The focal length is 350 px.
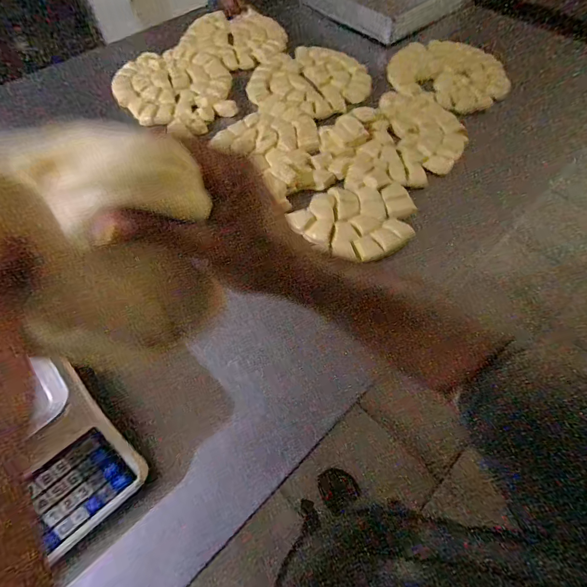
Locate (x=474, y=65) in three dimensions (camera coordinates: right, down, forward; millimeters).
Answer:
(431, -543, 842)

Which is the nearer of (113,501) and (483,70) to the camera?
(113,501)

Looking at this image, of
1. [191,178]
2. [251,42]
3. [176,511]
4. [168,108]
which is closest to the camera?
[191,178]

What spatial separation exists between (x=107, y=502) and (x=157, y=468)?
0.059 metres

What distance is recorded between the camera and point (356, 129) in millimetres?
722

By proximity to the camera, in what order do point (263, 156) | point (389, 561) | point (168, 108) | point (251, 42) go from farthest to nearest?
1. point (251, 42)
2. point (168, 108)
3. point (263, 156)
4. point (389, 561)

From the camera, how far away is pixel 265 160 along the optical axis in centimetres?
71.6

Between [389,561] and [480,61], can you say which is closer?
[389,561]

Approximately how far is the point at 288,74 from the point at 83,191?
0.877 meters

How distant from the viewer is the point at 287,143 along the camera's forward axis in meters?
0.737

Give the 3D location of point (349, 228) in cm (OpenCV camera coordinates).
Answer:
(9.9, -11.5, 62.2)

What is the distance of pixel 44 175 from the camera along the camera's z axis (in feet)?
0.483

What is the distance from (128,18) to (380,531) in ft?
7.923

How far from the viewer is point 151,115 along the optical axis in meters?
0.800

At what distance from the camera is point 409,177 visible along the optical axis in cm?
69.6

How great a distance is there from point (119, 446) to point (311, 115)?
721 millimetres

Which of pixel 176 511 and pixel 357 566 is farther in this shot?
pixel 176 511

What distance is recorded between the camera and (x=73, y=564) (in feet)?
1.141

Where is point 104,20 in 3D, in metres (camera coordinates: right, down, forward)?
(-0.976, -1.415, 1.831)

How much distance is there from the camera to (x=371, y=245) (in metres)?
0.601

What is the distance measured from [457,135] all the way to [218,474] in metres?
0.749

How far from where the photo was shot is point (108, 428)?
41.6 centimetres

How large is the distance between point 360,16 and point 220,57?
421 mm
